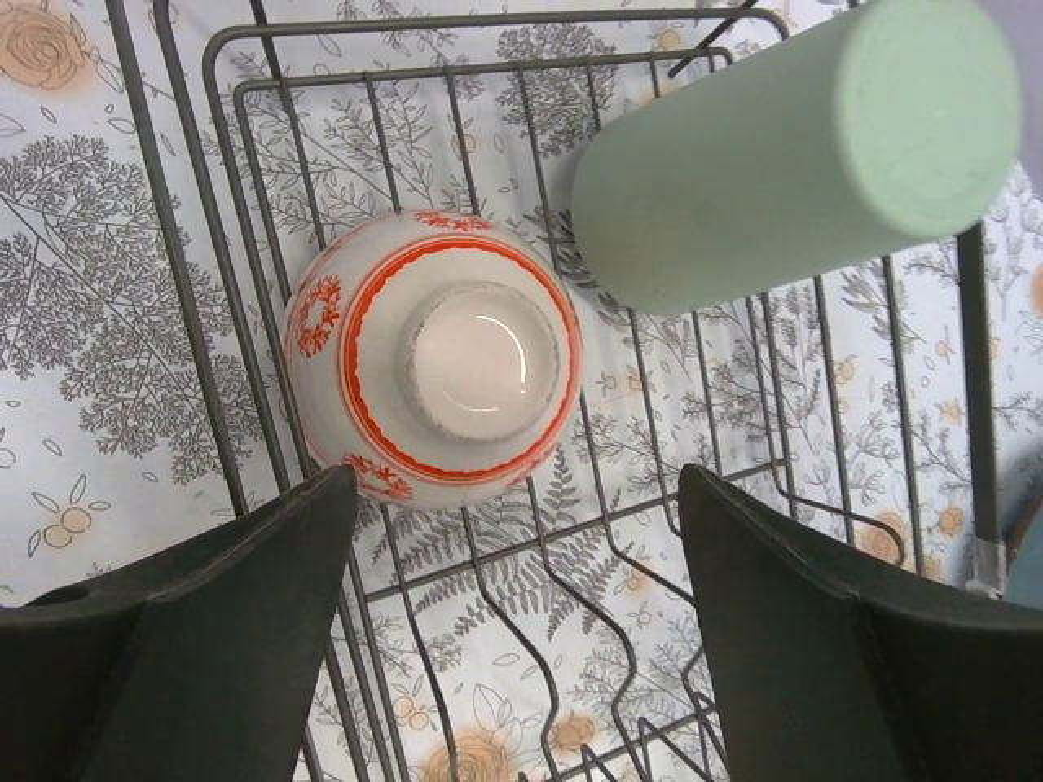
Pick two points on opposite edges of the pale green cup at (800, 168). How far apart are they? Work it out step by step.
Actual size: about 6.4 cm
Edge pixels: (765, 51), (831, 269)
Size in the image = sqrt((831 - 765)^2 + (269 - 51)^2) = 228 px
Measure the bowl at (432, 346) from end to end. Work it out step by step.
Actual size: about 10.0 cm
Edge pixels: (399, 213), (472, 502)
Size in the image = sqrt((472 - 399)^2 + (502 - 213)^2) = 298 px
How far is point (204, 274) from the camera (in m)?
0.239
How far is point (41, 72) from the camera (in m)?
0.218
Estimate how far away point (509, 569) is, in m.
0.290
